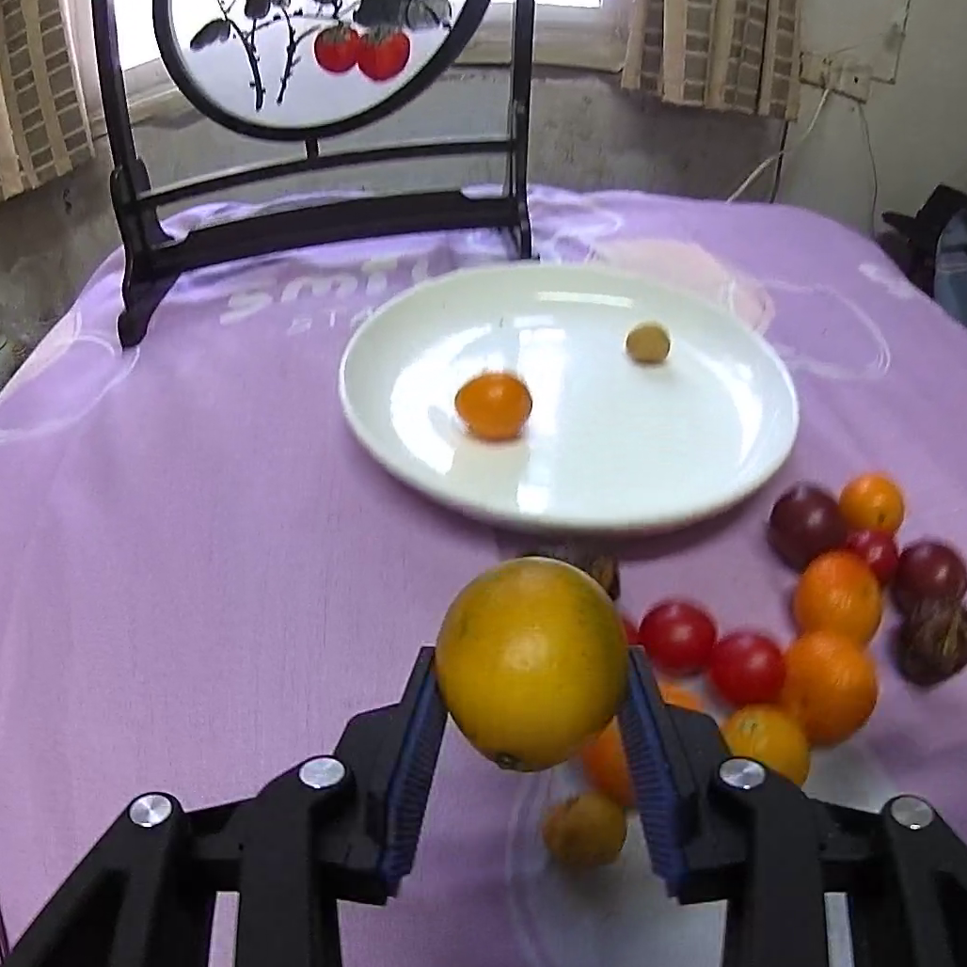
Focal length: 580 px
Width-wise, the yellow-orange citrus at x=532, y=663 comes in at 3.7 centimeters.
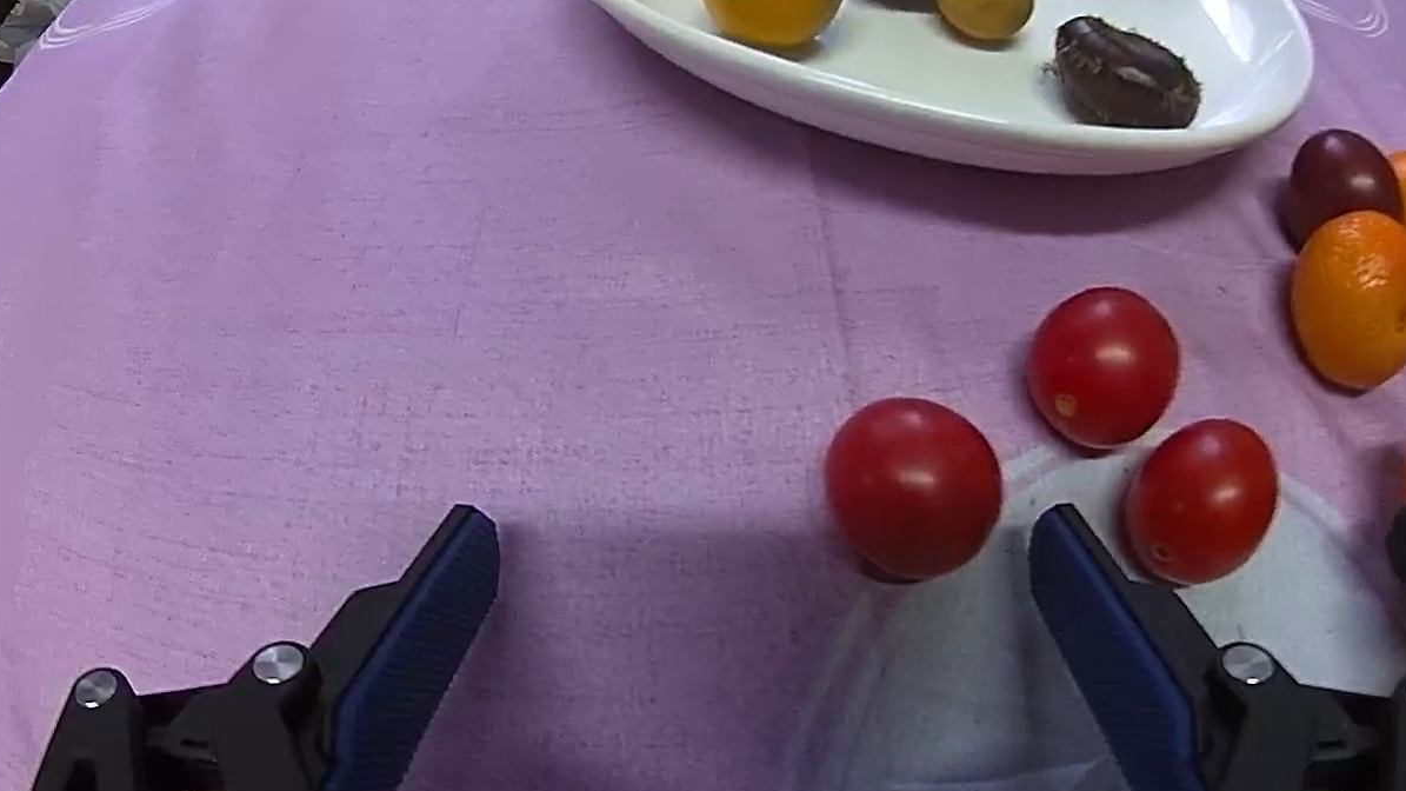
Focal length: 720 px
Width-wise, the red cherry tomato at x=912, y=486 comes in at 2.9 centimeters.
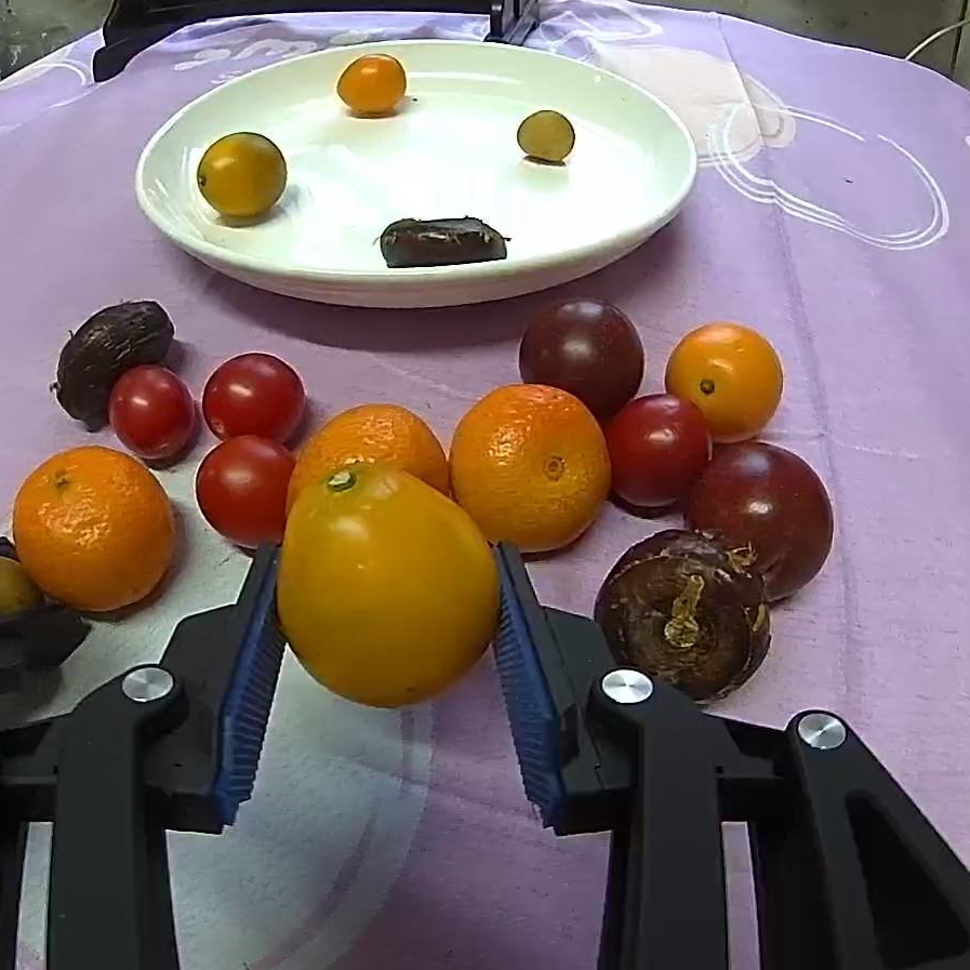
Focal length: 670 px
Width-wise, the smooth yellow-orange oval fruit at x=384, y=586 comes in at 3.6 centimeters.
